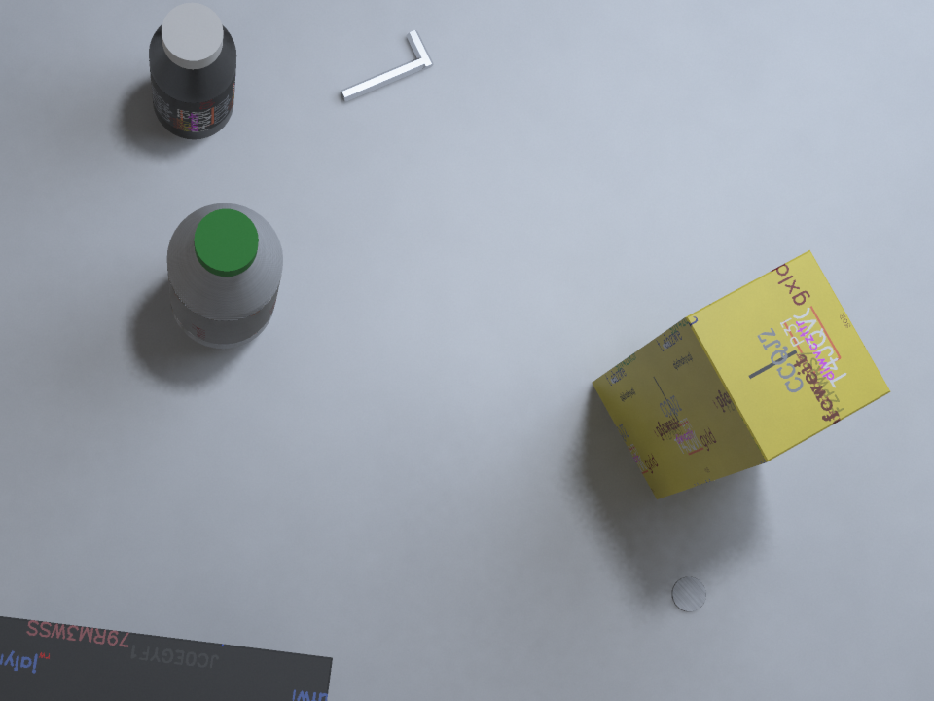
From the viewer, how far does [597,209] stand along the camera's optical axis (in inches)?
39.70

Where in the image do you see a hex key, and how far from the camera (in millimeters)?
(394, 72), 998 millimeters

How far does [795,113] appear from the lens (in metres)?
1.036

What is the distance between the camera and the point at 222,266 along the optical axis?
83.2 centimetres

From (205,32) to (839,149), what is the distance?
38.3cm

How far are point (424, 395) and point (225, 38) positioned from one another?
8.72 inches

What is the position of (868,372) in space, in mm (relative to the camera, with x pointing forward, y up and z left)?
(806, -10, -182)

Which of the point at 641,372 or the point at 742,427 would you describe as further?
the point at 641,372

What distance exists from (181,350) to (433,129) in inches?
7.42

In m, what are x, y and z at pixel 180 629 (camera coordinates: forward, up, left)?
(0.936, -0.147, 0.151)

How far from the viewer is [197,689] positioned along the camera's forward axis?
0.737m

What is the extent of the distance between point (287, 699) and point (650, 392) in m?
0.262

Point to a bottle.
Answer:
[224,275]

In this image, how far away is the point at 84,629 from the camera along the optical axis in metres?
0.735

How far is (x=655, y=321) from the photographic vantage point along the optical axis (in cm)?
100.2

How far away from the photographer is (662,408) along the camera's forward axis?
0.895 metres

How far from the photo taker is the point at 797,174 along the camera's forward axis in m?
1.030

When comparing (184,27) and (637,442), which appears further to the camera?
(637,442)

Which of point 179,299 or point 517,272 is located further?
point 517,272
